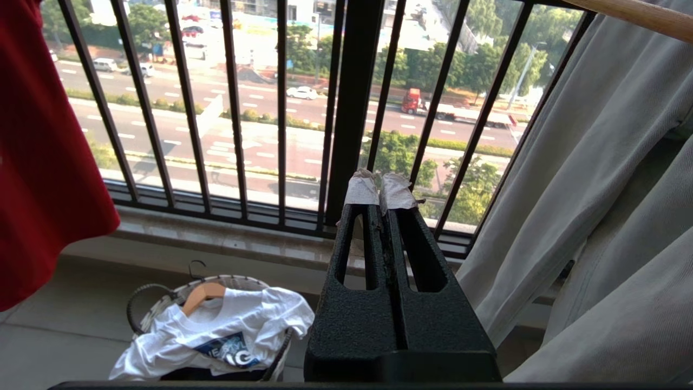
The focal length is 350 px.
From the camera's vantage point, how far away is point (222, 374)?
0.80 meters

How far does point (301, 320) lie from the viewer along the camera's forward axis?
85.7 centimetres

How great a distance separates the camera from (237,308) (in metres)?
0.90

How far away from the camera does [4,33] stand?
0.42m

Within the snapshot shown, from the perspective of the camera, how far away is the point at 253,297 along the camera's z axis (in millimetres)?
914
